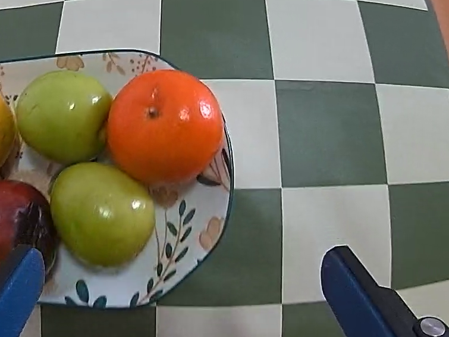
Is the bright orange at <165, 120> too wide for the fingers, given they open to 10 centimetres? Yes or no?
no
With the plate at <191, 211> as the fixed target, is the bright orange at <165, 120> moved down or up in the image?
down
